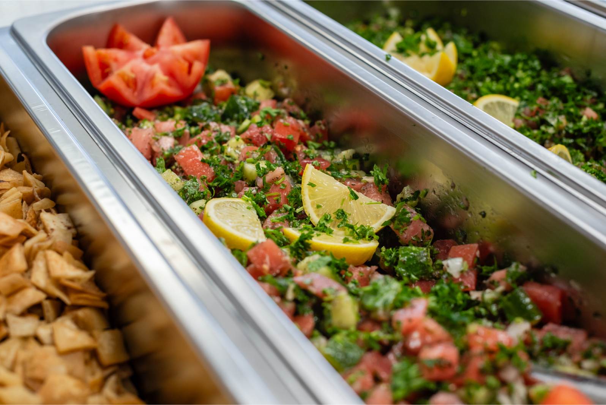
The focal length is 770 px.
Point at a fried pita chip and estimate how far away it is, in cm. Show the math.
Position in the image: (46, 279)
Opposite edges: (33, 260), (67, 304)
Span in pixels = √((67 - 33)² + (304 - 260)²) = 56 px
Physical span ≈ 2.4 cm
Distance = focal length · physical span / span in pixels = 770 · 2.4 / 56 = 33.0 cm
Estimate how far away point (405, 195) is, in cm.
41.9
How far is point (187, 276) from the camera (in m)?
0.321
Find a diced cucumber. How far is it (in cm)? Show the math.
Position in the image: (343, 312)
Opposite edges: (343, 293), (344, 328)
Span in pixels = √((344 - 343)² + (328 - 293)²) = 35 px
Physical span ≈ 1.5 cm
Distance = focal length · physical span / span in pixels = 770 · 1.5 / 35 = 33.0 cm
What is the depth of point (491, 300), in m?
0.355
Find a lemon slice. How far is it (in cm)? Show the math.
Position in the image: (338, 246)
Opposite edges: (281, 230), (373, 254)
Span in pixels = √((373 - 281)² + (254 - 230)²) = 95 px
Physical span ≈ 4.6 cm
Distance = focal length · physical span / span in pixels = 770 · 4.6 / 95 = 37.3 cm
